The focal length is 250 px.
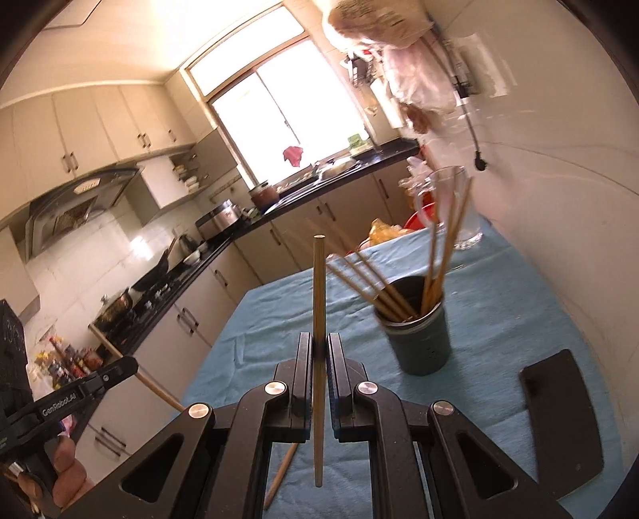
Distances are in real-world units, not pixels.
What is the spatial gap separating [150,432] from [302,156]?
1987 mm

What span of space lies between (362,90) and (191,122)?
5.127ft

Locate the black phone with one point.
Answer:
(563, 423)

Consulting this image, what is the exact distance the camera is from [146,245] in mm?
1588

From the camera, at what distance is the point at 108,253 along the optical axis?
1247 millimetres

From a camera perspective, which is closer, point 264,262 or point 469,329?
point 469,329

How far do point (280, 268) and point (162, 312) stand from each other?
37.49 inches

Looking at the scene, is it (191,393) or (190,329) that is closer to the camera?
(191,393)

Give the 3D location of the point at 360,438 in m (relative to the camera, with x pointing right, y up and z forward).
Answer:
(0.014, -0.051, 0.064)

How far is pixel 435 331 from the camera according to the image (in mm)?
229

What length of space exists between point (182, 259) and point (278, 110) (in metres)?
1.509

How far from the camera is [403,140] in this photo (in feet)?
4.908

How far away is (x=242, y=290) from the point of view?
5.566 ft

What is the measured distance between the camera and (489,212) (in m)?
0.631

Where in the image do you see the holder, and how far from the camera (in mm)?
(421, 346), 236 mm

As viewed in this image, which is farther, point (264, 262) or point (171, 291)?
point (264, 262)

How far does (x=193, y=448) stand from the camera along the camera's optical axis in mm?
46

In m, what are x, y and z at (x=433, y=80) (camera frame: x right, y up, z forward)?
(0.311, 0.514, 0.433)

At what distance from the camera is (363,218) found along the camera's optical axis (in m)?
1.500
